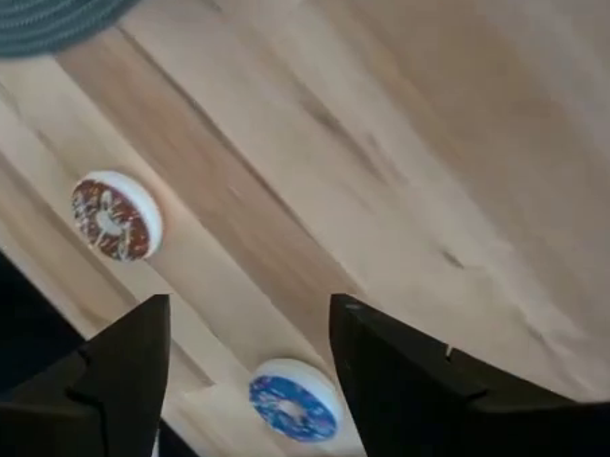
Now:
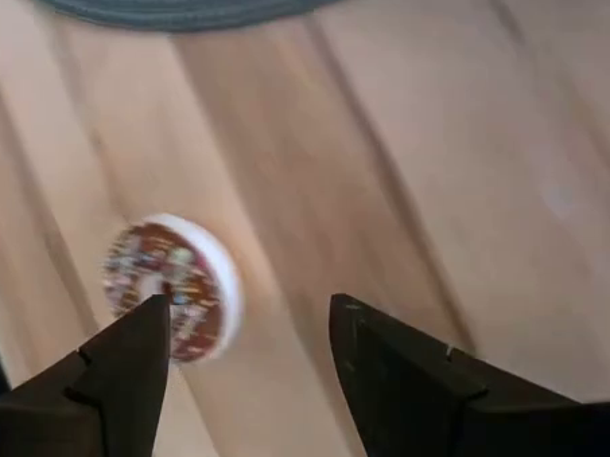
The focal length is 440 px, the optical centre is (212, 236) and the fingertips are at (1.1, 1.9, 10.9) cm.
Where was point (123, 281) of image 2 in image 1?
[85, 221]
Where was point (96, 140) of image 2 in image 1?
[41, 136]
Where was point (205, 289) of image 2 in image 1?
[126, 210]
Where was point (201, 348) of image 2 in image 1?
[142, 246]
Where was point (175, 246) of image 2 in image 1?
[102, 190]
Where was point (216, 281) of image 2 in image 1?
[129, 203]
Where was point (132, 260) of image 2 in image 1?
[84, 206]
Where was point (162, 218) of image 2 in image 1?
[91, 175]
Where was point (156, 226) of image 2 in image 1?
[88, 181]
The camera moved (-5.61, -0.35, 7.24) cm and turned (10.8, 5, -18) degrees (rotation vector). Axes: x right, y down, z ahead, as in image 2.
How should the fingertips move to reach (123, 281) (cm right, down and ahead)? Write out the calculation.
Same point in image 1: (85, 221)
Lens distortion: small
Corrected for the turn = (85, 221) rotated by (-10.8, -5, 18) degrees = (41, 258)
Parallax in x = 41 − 123 = -82 px
Pixels from centre = 41 − 212 = -171 px
Depth = (focal length × move right − pixels from centre × move ahead) ÷ parallax = (440 × (-5.61) − (-171) × 7.24) ÷ (-82) = (-2468.4 − (-1238.04)) ÷ (-82) = -1230.36 ÷ (-82) = 15.0 cm
Right of the camera = (x − centre x) × depth ÷ focal length = (123 − 212) × 15.0 ÷ 440 = -3.0 cm
Down from the camera = (y − centre y) × depth ÷ focal length = (281 − 236) × 15.0 ÷ 440 = 1.5 cm
Offset = (right, down, depth) − fingertips = (-3.0, 1.5, 15.0) − (1.1, 1.9, 10.9) = (-4.1, -0.4, 4.1) cm
Would the fingertips close on that exact spot? no
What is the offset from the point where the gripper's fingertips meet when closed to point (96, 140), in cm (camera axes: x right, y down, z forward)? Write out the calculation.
Same point in image 1: (41, 136)
Lens distortion: small
Corrected for the turn = (41, 136) rotated by (-10.8, -5, 18) degrees = (30, 164)
Parallax in x = 30 − 96 = -66 px
Pixels from centre = 30 − 212 = -182 px
Depth = (focal length × move right − pixels from centre × move ahead) ÷ parallax = (440 × (-5.61) − (-182) × 7.24) ÷ (-66) = (-2468.4 − (-1317.68)) ÷ (-66) = -1150.72 ÷ (-66) = 17.4 cm
Right of the camera = (x − centre x) × depth ÷ focal length = (96 − 212) × 17.4 ÷ 440 = -4.6 cm
Down from the camera = (y − centre y) × depth ÷ focal length = (140 − 236) × 17.4 ÷ 440 = -3.8 cm
Offset = (right, down, depth) − fingertips = (-4.6, -3.8, 17.4) − (1.1, 1.9, 10.9) = (-5.7, -5.7, 6.5) cm
Would the fingertips close on that exact spot? no
